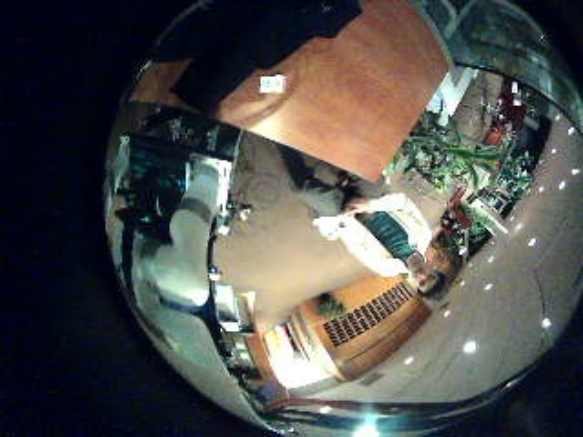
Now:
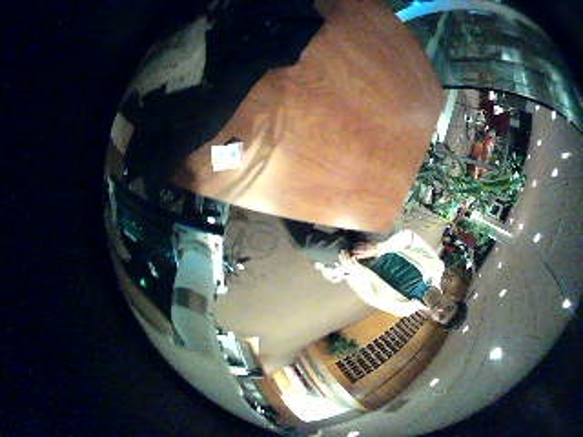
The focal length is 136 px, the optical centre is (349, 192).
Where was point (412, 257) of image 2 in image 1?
[402, 219]
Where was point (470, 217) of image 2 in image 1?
[472, 204]
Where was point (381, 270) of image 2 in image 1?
[372, 225]
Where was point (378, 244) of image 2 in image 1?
[371, 201]
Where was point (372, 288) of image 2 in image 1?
[363, 246]
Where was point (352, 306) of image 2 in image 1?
[344, 269]
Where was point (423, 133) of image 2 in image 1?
[419, 94]
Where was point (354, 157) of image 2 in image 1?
[346, 101]
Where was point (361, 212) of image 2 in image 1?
[351, 153]
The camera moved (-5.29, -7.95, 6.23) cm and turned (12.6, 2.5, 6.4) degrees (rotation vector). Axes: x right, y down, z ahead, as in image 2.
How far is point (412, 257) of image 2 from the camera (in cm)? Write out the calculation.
Match in image 1: (402, 219)
Lens distortion: too large to triangulate
Estimated depth ≈ 75.5 cm
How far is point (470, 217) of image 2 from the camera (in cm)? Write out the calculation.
Match in image 1: (472, 204)
Lens distortion: too large to triangulate
Estimated depth ≈ 350.6 cm
